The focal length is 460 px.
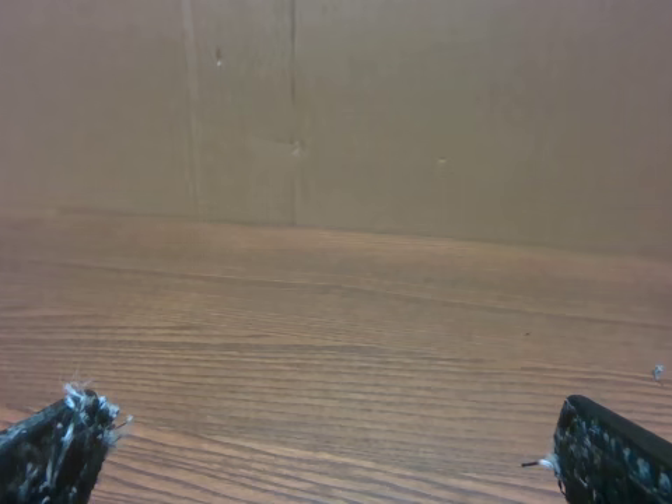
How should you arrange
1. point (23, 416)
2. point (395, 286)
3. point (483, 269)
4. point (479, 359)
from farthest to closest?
point (483, 269), point (395, 286), point (479, 359), point (23, 416)

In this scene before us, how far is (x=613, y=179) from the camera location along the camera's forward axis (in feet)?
1.792

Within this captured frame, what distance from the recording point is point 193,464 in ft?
0.972

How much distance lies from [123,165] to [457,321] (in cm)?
51.1

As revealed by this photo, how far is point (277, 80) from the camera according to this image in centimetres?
56.7

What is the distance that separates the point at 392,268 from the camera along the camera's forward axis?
542mm

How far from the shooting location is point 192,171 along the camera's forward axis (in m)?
0.638

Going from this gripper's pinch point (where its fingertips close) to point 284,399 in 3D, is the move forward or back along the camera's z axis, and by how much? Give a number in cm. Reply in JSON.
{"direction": "forward", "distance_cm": 25.4}

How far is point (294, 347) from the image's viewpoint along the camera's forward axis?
406 millimetres

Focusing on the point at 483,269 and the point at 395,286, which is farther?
the point at 483,269

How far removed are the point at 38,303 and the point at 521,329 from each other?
48.5cm

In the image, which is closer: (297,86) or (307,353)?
(307,353)

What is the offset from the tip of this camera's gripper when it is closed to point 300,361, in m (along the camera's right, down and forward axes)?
(-0.031, 0.059, 0.293)

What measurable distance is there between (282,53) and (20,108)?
40.0 centimetres

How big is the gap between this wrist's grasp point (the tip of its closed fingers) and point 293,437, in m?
0.243

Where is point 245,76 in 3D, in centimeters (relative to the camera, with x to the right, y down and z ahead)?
(-11.4, -22.2, 57.2)

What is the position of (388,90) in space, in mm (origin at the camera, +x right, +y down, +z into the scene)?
(64, -196, 548)

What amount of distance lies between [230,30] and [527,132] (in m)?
0.381

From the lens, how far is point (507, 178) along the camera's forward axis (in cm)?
56.7

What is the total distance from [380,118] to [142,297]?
347 mm

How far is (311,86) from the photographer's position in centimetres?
56.3

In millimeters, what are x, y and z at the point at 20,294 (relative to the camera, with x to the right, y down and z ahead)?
(-334, 45, 477)

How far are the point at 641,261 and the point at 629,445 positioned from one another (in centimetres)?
59.8

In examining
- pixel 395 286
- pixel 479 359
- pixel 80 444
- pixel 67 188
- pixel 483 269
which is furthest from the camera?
pixel 67 188

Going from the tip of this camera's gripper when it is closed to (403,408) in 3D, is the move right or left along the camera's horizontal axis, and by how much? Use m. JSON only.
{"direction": "right", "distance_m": 0.051}

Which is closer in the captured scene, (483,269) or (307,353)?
(307,353)

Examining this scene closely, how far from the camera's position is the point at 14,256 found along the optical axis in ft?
1.828
